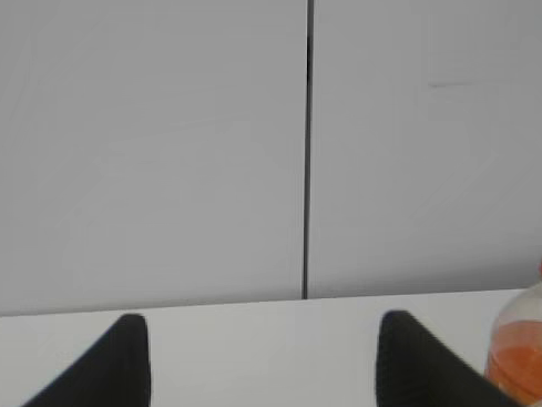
[request] Say how far the surface at 272,110 is from the surface at 283,95. Report lengths in inches.
[reply] 0.7
[request] Tell me how far into the scene the surface at 272,110 sits, measured from the camera. Report lengths in inches.
[reply] 20.3
[request] What is the depth value of the surface at 417,129 in inches?
[reply] 21.3
[request] i need the depth for the surface at 283,95
Report lengths in inches.
[reply] 20.1
[request] Measure the surface at 358,95 to the surface at 237,328, straight line. Report lengths in inches.
[reply] 10.1
